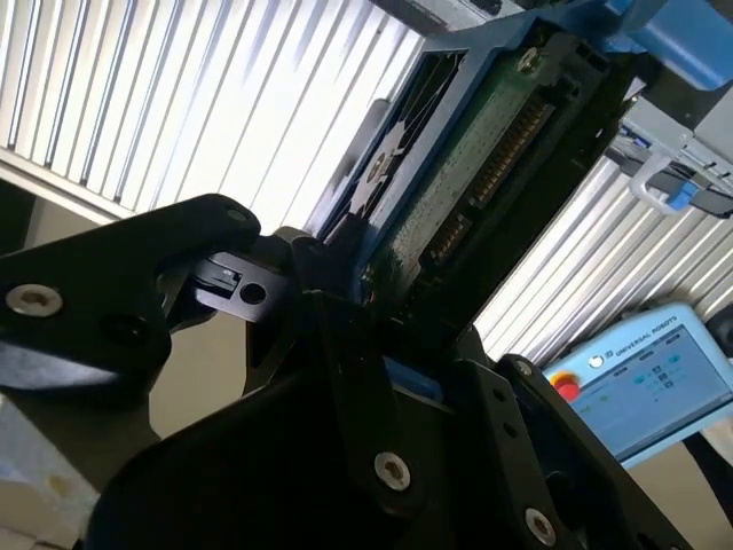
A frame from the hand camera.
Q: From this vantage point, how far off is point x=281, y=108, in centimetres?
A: 47.6 cm.
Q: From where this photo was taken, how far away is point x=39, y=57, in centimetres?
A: 46.5 cm.
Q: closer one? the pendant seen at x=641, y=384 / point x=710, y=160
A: Point x=710, y=160.
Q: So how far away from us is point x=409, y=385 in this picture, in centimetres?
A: 10.6 cm.
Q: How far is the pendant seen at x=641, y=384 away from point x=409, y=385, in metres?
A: 0.597 m.
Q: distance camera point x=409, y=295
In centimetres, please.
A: 11.0 cm.
